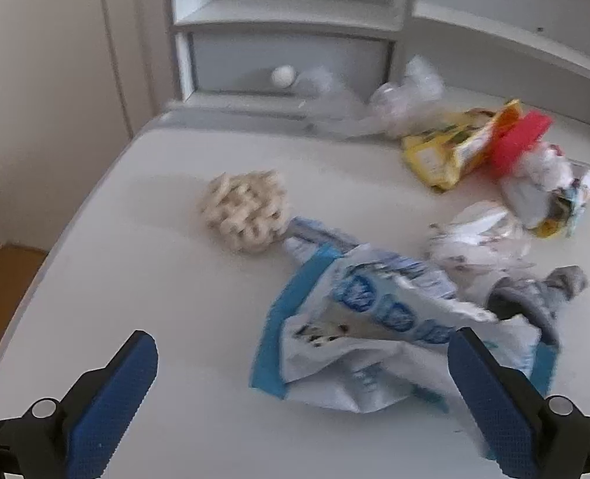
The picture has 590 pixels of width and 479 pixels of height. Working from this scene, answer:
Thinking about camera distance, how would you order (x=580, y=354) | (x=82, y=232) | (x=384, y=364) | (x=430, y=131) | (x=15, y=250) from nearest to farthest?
1. (x=384, y=364)
2. (x=580, y=354)
3. (x=82, y=232)
4. (x=430, y=131)
5. (x=15, y=250)

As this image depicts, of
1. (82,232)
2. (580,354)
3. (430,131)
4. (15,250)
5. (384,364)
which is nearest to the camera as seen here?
(384,364)

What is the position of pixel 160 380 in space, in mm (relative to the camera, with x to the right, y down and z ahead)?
(-75, 79, 179)

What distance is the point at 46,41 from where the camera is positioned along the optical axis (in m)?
0.48

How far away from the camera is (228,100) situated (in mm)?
397

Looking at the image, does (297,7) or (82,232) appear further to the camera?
(297,7)

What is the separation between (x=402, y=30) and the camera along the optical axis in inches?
12.23

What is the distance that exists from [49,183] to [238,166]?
0.74 m

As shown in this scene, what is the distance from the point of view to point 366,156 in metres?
0.33

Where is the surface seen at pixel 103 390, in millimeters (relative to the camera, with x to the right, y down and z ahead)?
(-44, 35, 70)

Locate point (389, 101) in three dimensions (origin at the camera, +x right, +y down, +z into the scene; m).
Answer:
(0.091, -0.132, 0.318)

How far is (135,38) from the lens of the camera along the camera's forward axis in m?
0.49

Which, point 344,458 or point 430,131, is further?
point 430,131

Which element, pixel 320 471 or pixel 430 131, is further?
pixel 430 131

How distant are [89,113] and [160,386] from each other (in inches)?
25.28

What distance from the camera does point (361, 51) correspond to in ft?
1.15

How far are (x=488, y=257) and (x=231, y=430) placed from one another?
0.19 meters

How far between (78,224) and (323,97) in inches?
10.11

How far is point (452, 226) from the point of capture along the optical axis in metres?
0.23

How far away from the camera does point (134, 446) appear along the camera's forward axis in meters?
0.15

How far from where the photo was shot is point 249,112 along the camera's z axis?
0.38 metres

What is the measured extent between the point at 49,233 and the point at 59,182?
0.872 feet

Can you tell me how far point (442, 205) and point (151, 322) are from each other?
0.778 ft
